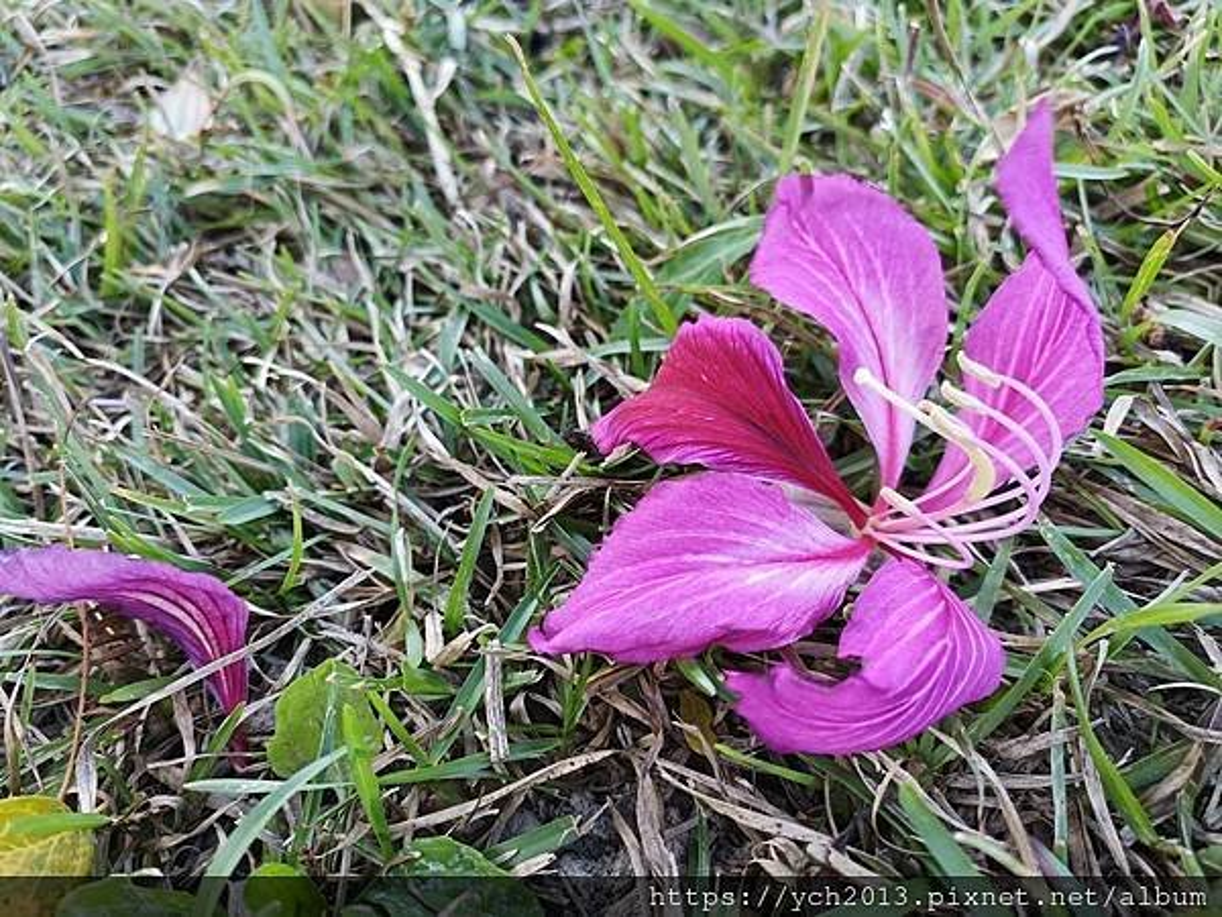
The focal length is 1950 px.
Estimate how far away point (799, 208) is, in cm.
33.2
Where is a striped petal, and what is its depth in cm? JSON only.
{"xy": [705, 575], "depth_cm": 30.0}
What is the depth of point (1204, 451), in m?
0.339
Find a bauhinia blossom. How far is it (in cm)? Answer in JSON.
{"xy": [781, 465], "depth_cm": 31.8}
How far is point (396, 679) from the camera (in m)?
0.321
